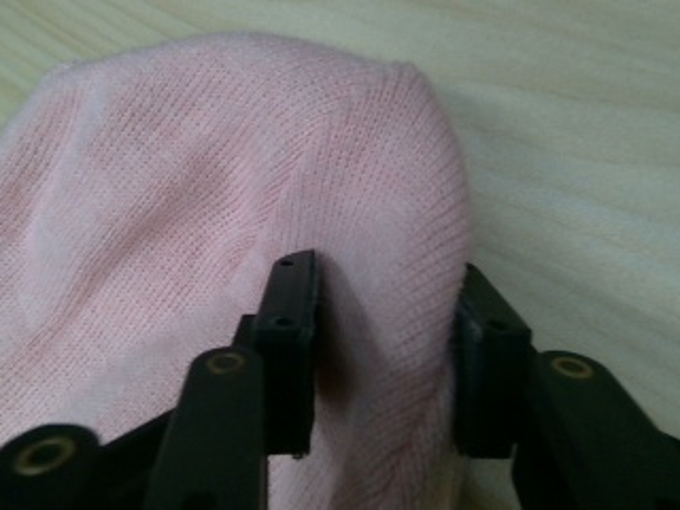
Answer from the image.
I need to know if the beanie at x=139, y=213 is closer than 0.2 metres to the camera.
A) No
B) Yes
B

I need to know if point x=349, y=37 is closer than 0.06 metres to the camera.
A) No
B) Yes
A

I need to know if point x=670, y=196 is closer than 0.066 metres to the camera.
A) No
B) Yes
A

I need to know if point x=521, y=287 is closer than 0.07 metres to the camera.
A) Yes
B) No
B

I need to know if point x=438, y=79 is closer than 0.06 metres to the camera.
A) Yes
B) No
B

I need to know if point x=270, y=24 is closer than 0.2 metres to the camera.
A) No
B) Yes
B

